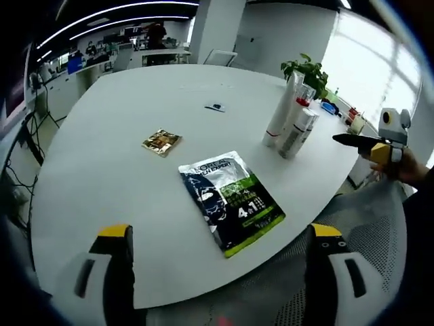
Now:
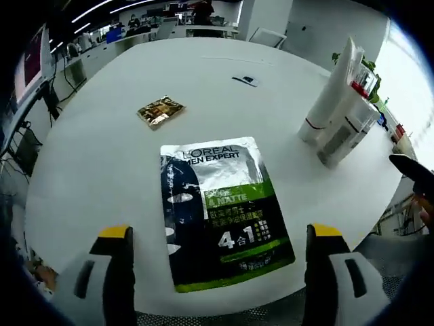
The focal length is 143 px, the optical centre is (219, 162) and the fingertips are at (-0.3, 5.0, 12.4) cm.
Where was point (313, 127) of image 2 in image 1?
[272, 135]
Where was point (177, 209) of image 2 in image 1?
[205, 203]
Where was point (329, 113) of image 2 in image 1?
[282, 123]
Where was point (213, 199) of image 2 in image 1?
[226, 192]
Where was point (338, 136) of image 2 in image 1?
[290, 138]
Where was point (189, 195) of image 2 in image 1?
[210, 193]
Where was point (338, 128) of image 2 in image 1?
[289, 132]
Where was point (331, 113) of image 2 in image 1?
[283, 123]
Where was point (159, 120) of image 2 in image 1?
[165, 149]
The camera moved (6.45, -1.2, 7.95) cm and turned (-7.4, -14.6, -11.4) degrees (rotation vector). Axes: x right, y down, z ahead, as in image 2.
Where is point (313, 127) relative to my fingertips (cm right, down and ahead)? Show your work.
Match in image 1: (272, 135)
Lens distortion: too large to triangulate
Depth ≈ 17.9 cm
Right of the camera ≈ 14.2 cm
Down from the camera ≈ -5.3 cm
Offset = (right, down, depth) - fingertips = (14.2, -5.3, 17.9) - (-0.3, 5.0, 12.4) = (14.5, -10.3, 5.5) cm
Between the fingers? no
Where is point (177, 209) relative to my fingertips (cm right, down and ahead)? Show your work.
Match in image 1: (205, 203)
Lens distortion: small
With the camera's turn undone = (205, 203) rotated by (7.4, 14.6, 11.4) degrees = (235, 184)
Shift in x = 235 - 177 = 58 px
Pixels from centre = 235 - 219 = 16 px
Depth = (focal length × move right - pixels from centre × move ahead) / shift = (143 × 6.45 - 16 × 7.95) / 58 = (922.35 - 127.2) / 58 = 795.15 / 58 = 13.7 cm
Right of the camera ≈ -4.4 cm
Down from the camera ≈ 4.8 cm
Offset = (right, down, depth) - fingertips = (-4.4, 4.8, 13.7) - (-0.3, 5.0, 12.4) = (-4.1, -0.2, 1.3) cm
Between the fingers? maybe
